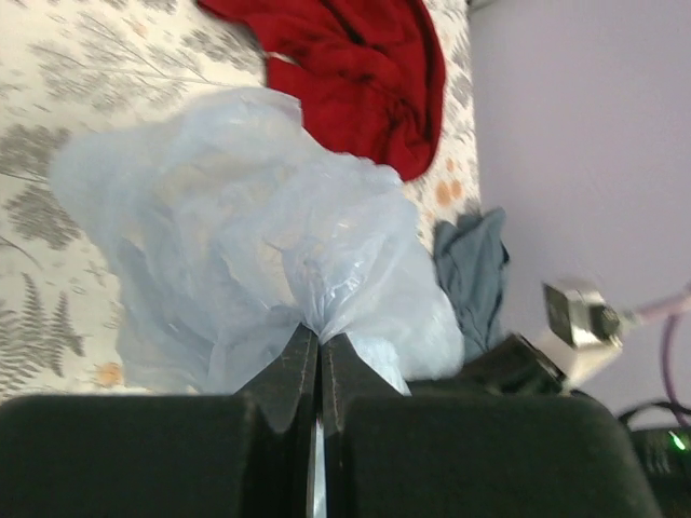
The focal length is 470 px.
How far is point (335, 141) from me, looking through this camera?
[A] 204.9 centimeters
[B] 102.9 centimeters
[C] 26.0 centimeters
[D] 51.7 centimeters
[D]

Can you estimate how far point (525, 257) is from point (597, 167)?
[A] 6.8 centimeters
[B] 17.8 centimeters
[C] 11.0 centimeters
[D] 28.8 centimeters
[B]

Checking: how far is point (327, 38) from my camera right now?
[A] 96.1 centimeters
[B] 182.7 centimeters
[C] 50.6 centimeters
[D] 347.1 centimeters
[C]

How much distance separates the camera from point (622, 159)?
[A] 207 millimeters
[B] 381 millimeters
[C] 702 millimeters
[C]

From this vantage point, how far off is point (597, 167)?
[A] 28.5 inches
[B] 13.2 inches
[A]

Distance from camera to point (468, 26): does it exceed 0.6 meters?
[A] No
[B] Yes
[B]

